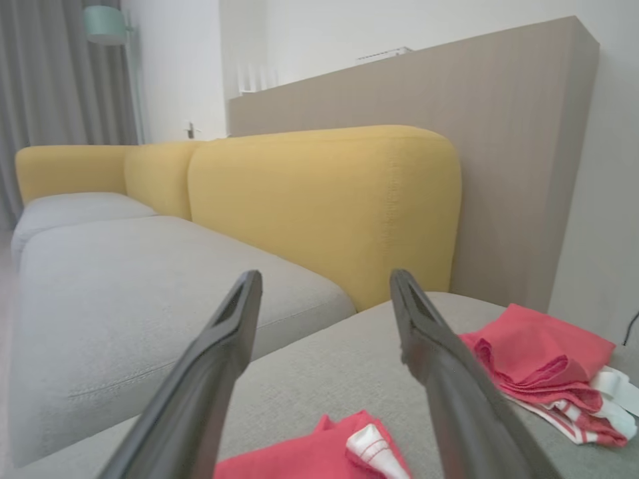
Query: Tell me which of the wooden panel at (496,133) and the grey seat at (151,292) is more distant from the lens.
Result: wooden panel
Query: Tell me which of the surface at (181,239) and the surface at (169,28) is more distant from the lens.
Result: surface at (169,28)
Query: Tell me which of the surface at (282,186) and the surface at (4,131) is more distant from the lens.
Result: surface at (4,131)
Query: Tell me which of the surface at (553,84) and the surface at (458,246) is more distant from the lens.
Result: surface at (458,246)
Query: How far from the grey seat at (151,292) is the wooden panel at (496,133) in centimeters? Just the number.
Result: 81.9
Query: Looking at this photo, what's the depth of the surface at (38,329) in centimeters? Just the number.
Result: 49.7
Query: What's the length of the vector from the surface at (458,246) to the surface at (553,84) in centimeters? Just the number.
Result: 41.5
Query: How far do you reckon the surface at (38,329) is from the surface at (282,186) in centimeters? Just the number.
Result: 60.5
